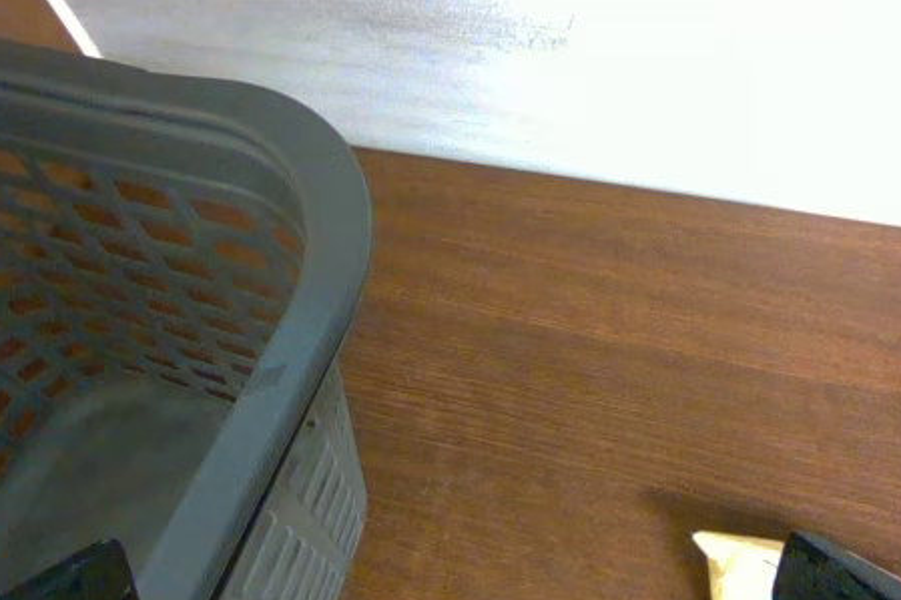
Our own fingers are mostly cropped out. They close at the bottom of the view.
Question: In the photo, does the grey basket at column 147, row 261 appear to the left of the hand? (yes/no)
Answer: Yes

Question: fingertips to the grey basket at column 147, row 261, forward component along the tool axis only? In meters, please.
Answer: About 0.212 meters

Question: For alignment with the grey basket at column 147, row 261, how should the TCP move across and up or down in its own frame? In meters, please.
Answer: Left 0.143 meters, then down 0.025 meters

